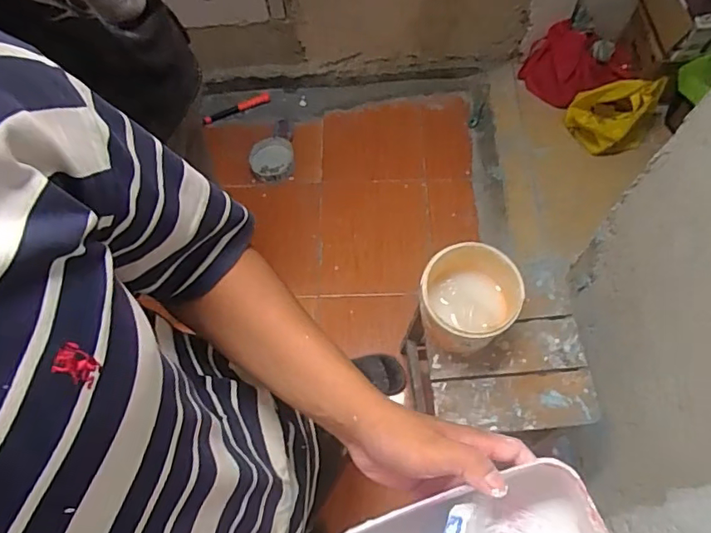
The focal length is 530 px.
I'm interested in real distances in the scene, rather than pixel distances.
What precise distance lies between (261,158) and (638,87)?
1167 millimetres

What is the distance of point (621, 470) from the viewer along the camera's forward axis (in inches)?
42.16

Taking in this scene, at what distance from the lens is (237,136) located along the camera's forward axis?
180.4cm

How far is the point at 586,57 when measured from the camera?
1.673 metres

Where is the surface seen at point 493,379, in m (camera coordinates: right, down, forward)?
(0.256, 0.210, 0.977)

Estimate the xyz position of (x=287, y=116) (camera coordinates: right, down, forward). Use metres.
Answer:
(-0.236, -0.523, 1.843)

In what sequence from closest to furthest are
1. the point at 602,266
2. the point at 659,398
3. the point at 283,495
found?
the point at 283,495
the point at 659,398
the point at 602,266

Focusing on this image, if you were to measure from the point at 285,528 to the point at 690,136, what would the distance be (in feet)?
2.699

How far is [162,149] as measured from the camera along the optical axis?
365 mm

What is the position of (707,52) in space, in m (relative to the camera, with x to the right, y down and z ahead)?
(1.026, -0.624, 1.538)

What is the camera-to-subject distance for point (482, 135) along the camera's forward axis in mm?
1778

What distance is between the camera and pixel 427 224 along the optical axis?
1.653m

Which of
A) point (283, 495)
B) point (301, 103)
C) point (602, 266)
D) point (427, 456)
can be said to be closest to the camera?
point (427, 456)

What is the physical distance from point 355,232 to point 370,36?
63.6 cm

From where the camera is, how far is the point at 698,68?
1582 mm

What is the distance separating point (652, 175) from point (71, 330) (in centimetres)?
99.9

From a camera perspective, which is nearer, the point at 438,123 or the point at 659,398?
the point at 659,398

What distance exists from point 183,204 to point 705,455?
890 millimetres

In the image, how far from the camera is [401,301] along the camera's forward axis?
1.566 metres

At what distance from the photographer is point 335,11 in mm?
1602

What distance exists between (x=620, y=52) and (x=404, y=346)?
4.051 feet

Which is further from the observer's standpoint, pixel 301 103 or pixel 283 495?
pixel 301 103
